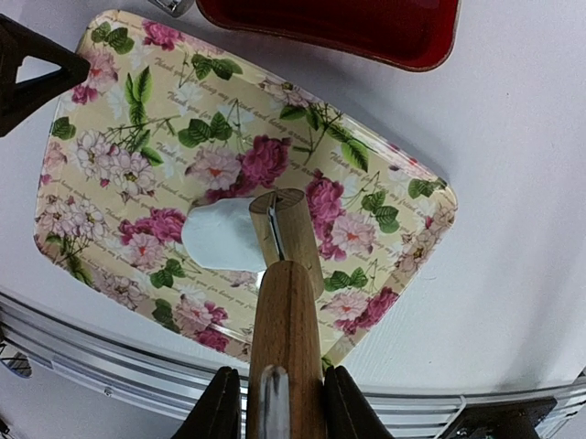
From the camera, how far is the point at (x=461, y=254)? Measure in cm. ~23.5 cm.
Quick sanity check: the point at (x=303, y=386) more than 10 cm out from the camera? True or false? False.
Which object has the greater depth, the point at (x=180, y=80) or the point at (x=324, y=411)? The point at (x=180, y=80).
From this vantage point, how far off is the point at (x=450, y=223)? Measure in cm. ~21.4 cm.
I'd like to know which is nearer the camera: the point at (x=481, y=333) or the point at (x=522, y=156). The point at (x=522, y=156).
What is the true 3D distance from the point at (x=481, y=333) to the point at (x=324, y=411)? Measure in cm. ~27.1 cm.
